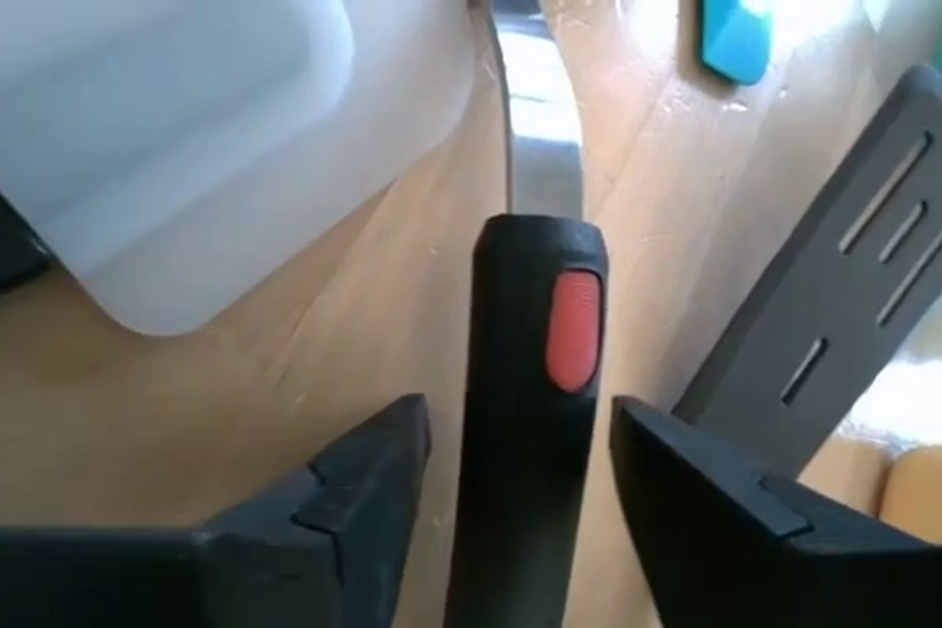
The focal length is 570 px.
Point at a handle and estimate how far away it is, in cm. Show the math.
Pixel: (539, 273)
Endpoints: (465, 420), (592, 430)
Span in pixels = √((592 − 465)² + (430 − 420)²) = 127 px
True span ≈ 2.0 cm
Distance = focal length × true span ÷ span in pixels = 570 × 2.0 ÷ 127 = 9.0 cm
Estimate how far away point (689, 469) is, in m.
0.075
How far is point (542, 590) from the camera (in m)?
0.092
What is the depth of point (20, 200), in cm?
6.6
